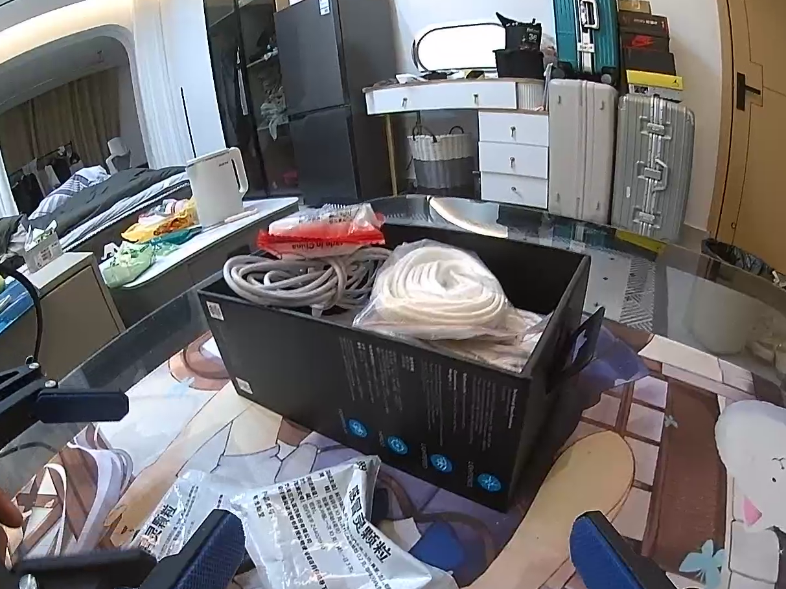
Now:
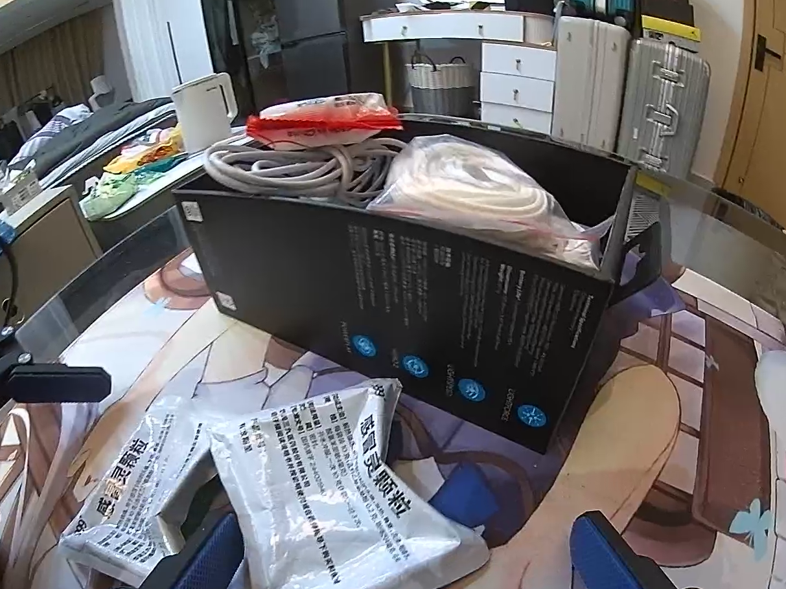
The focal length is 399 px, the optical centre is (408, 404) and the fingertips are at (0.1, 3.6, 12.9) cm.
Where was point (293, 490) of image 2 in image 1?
[298, 546]
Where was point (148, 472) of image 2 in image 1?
[177, 532]
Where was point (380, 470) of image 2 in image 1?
[365, 526]
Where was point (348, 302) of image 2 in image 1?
[343, 394]
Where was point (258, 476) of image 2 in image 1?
[270, 535]
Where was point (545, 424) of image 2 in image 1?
[501, 489]
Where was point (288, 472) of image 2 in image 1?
[293, 532]
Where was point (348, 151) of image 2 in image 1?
[342, 260]
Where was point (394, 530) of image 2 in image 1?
[380, 573]
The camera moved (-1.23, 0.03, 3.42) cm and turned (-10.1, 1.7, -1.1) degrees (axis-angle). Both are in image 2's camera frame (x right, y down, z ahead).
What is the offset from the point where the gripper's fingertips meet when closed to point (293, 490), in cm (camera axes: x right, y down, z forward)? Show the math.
In image 1: (298, 546)
Lens distortion: too large to triangulate
Depth ≈ 11.2 cm
Right of the camera ≈ -3.4 cm
Down from the camera ≈ 2.5 cm
Offset = (right, down, depth) - fingertips = (-3.4, 2.5, 11.2) - (0.1, 3.6, 12.9) = (-3.5, -1.1, -1.7) cm
Between the fingers? maybe
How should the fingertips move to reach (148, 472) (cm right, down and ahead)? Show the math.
In image 1: (177, 532)
Lens distortion: too large to triangulate
Depth ≈ 12.2 cm
Right of the camera ≈ -9.5 cm
Down from the camera ≈ 2.5 cm
Offset = (right, down, depth) - fingertips = (-9.5, 2.5, 12.2) - (0.1, 3.6, 12.9) = (-9.6, -1.1, -0.7) cm
Between the fingers? no
